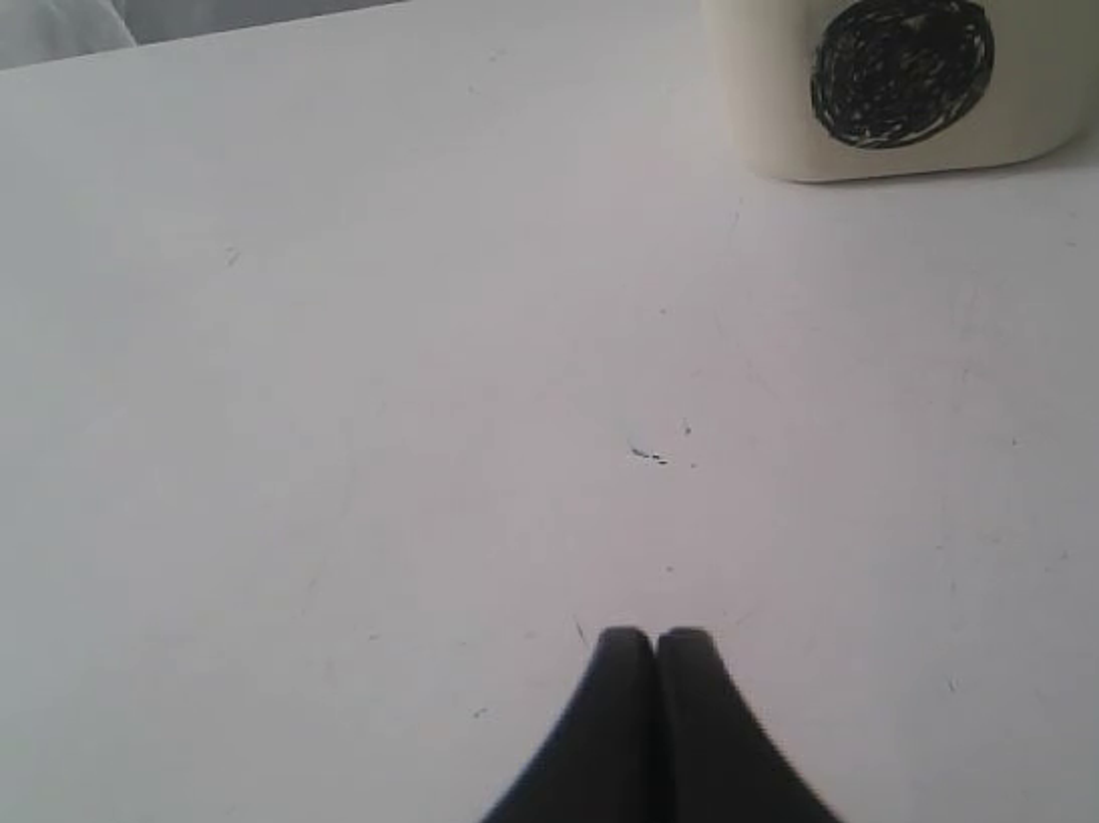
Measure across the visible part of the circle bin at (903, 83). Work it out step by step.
Real size ≈ 16.1 cm
Opposite edges: (726, 90), (1097, 90)
Size in the image = 1097 - 726 = 371 px
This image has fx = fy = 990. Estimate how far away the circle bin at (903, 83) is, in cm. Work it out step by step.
Depth = focal length · real size / size in the image = 990 · 16.1 / 371 = 43.0 cm
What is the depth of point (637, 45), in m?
0.59
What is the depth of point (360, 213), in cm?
51.3
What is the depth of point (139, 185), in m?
0.58
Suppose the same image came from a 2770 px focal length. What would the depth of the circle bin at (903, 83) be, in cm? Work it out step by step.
Depth = focal length · real size / size in the image = 2770 · 16.1 / 371 = 120.2 cm
